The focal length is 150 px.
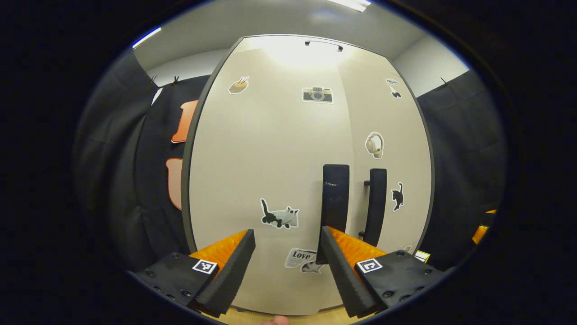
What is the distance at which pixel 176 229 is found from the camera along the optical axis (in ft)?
1.95

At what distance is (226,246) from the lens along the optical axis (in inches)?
3.86

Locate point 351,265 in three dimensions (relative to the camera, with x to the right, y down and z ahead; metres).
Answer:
(0.043, 0.077, 0.068)

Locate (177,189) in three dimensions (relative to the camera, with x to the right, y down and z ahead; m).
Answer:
(-0.593, 0.152, 0.594)

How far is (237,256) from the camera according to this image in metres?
0.09

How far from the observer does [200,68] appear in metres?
0.69

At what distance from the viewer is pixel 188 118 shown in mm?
647

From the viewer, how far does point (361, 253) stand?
0.269 ft

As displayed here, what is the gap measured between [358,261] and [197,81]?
3.884 feet

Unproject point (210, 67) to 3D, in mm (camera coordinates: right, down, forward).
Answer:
(-563, -799, 703)

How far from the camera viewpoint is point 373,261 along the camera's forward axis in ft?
0.20

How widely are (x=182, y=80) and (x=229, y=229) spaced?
1196 millimetres

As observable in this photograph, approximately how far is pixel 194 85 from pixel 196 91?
87mm

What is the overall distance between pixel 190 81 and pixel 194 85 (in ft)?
0.32

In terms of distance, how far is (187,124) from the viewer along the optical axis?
64.1cm

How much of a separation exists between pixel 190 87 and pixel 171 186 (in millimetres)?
744

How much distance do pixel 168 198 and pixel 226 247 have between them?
32.37 inches

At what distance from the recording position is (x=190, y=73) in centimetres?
68.1
